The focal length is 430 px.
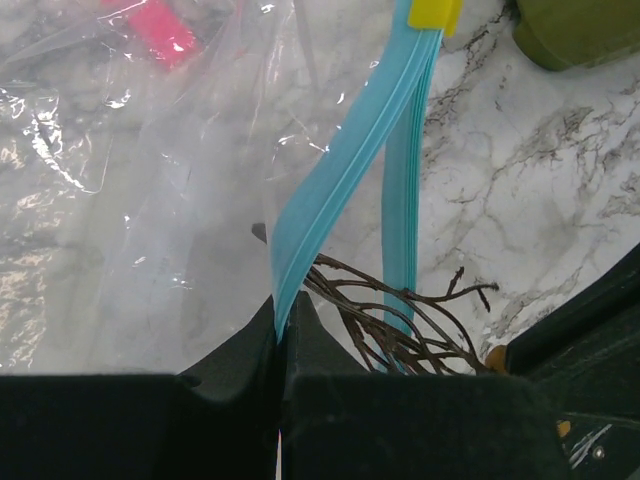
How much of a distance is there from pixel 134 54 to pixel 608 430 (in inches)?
19.84

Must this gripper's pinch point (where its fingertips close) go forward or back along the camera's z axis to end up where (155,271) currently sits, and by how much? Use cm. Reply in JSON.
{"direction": "forward", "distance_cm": 12.3}

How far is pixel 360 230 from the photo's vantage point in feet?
1.057

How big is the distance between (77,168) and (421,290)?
255mm

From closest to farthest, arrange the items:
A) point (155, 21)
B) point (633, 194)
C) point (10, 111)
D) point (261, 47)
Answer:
1. point (10, 111)
2. point (155, 21)
3. point (261, 47)
4. point (633, 194)

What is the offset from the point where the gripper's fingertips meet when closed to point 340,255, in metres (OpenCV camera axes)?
(0.026, -0.009, 0.168)

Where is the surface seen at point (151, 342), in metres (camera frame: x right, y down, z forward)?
(-0.107, 0.065, 0.270)

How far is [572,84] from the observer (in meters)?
0.398

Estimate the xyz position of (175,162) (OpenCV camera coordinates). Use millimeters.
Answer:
(-93, -50, 277)

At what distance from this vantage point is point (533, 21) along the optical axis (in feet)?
1.143

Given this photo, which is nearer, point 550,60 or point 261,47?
point 261,47

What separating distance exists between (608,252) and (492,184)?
0.148 meters

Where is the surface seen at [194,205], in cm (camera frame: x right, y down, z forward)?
(-8.2, -2.2, 28.1)

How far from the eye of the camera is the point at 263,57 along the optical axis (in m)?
0.298

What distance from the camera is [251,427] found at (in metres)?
0.054

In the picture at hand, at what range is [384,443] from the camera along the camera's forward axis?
3.1 centimetres

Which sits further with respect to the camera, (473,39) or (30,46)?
(473,39)

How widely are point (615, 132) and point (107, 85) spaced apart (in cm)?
43.9

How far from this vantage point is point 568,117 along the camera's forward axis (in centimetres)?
39.6

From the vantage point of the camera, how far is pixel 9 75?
24.5 cm

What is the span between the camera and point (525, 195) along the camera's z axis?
1.240 feet

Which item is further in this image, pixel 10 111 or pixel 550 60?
pixel 550 60

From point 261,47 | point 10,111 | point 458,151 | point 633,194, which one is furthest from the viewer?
point 633,194

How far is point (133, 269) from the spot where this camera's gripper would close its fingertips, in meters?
0.159

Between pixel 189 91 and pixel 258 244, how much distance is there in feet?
0.360

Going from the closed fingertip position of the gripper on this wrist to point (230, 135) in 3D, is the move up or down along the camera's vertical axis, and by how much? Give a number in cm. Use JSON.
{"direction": "up", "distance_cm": 9.0}

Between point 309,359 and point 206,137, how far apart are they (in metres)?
0.230
